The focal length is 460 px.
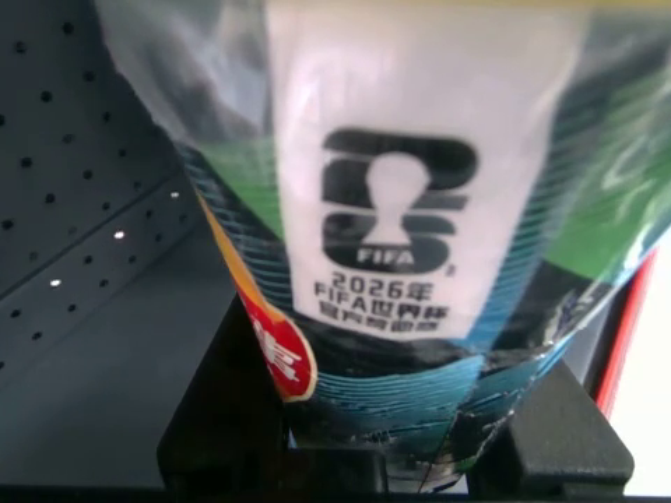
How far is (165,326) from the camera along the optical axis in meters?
0.303

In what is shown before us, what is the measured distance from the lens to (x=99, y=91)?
0.805 ft

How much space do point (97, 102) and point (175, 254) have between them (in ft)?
0.423

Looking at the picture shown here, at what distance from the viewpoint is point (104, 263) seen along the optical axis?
0.296 meters

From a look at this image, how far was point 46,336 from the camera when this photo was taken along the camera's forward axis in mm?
280

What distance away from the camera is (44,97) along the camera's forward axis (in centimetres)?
22.6

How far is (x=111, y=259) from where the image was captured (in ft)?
0.981

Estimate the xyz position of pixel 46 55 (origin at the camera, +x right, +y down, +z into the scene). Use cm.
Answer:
(-13.8, -9.4, 21.5)

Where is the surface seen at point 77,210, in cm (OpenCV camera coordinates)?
(-15.1, -2.4, 26.4)

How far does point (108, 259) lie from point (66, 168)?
0.072 metres

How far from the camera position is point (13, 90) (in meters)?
0.209

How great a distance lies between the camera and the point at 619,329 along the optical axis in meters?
0.317

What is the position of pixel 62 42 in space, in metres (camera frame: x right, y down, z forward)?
(-0.132, -0.101, 0.218)

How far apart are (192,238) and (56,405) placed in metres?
0.147

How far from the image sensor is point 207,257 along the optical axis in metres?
0.344
